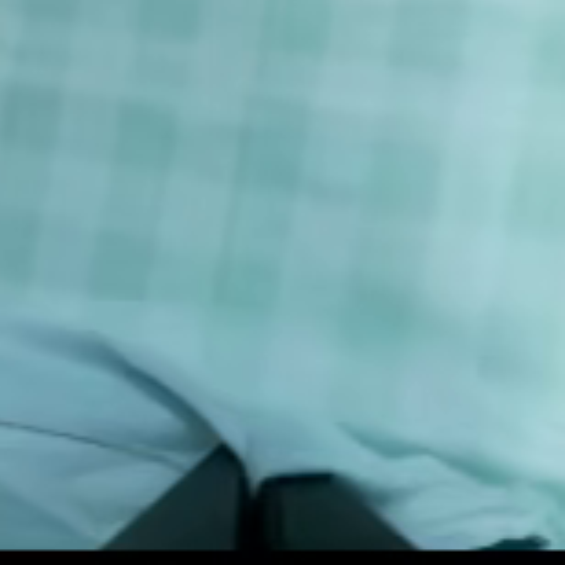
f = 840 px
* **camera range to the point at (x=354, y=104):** 0.493 meters.
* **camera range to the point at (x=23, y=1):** 0.533 meters.
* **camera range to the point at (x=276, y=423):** 0.488 meters.
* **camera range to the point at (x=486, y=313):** 0.469 meters.
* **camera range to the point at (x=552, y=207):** 0.468 meters.
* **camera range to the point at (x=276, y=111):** 0.502 meters.
